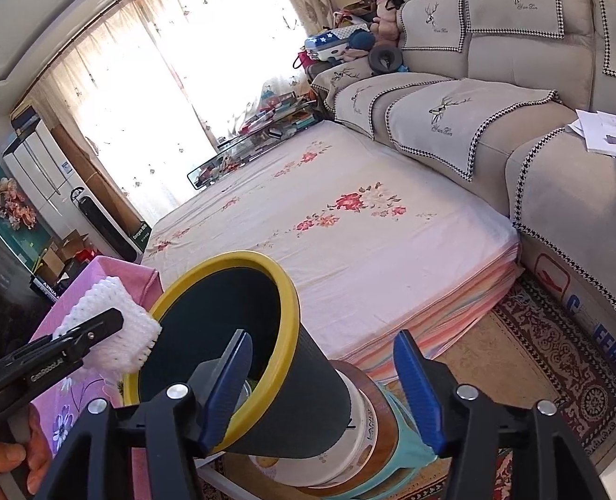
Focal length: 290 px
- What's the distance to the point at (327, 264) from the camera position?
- 957 mm
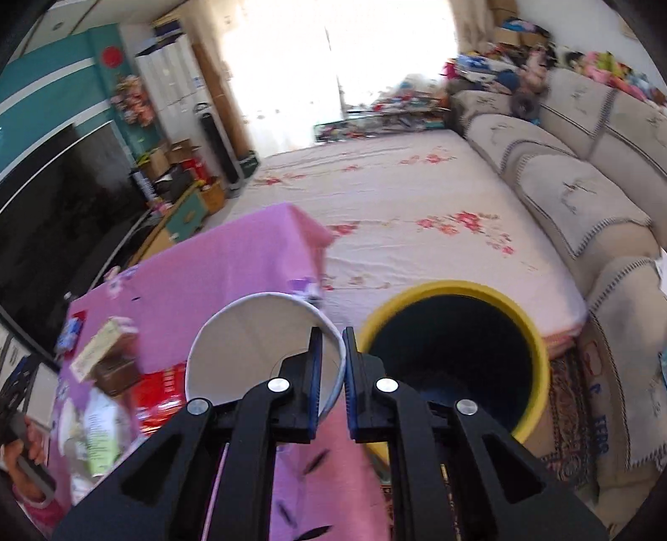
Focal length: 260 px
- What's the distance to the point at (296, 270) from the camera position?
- 307 mm
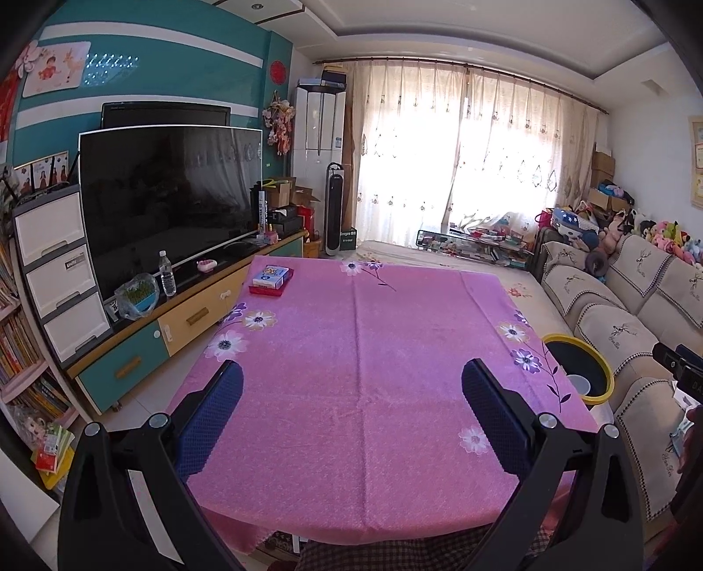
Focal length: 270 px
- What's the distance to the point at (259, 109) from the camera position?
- 1920 mm
